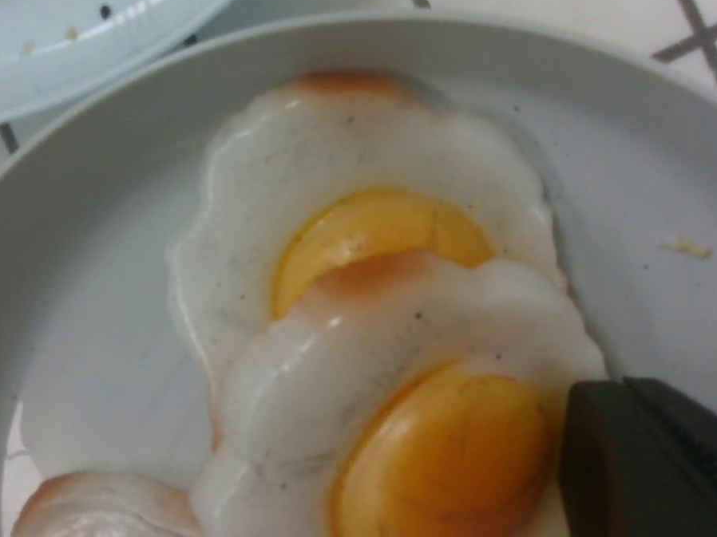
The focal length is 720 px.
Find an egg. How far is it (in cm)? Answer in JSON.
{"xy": [354, 175], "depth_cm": 12.3}
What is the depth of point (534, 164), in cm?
12.5
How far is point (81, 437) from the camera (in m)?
0.142
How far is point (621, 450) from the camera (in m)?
0.091
